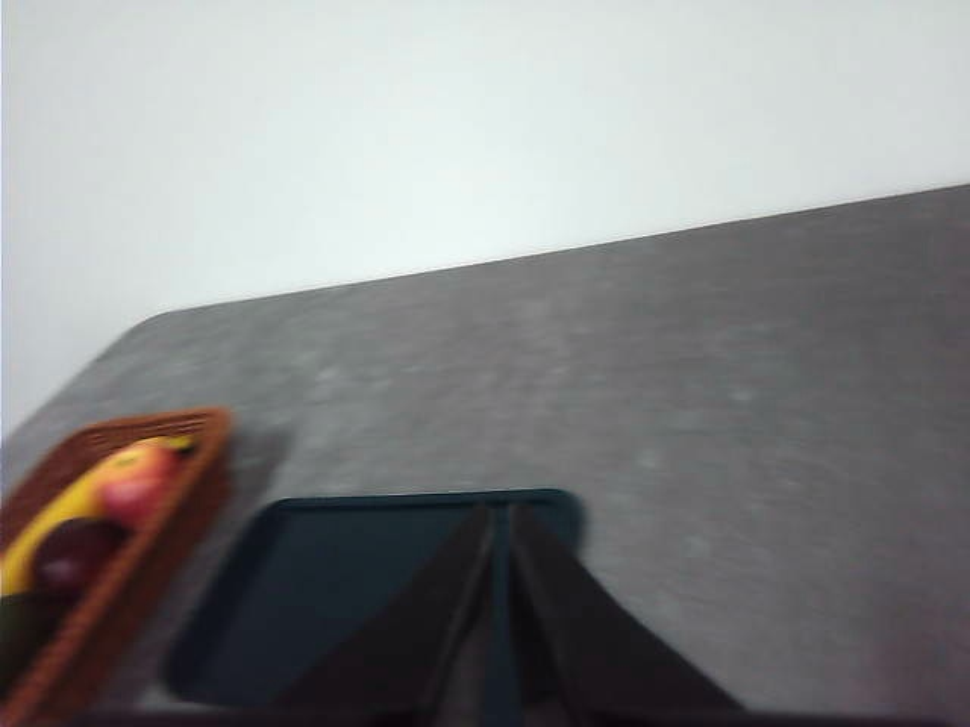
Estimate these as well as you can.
* **the wicker basket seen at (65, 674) ahead of fingertips along the gripper's pointing direction:** 21.9 centimetres
* **Image-frame vertical shift to point the jaws at the wicker basket:** down
* **the wicker basket horizontal offset from tool tip:** left: 26.7 centimetres
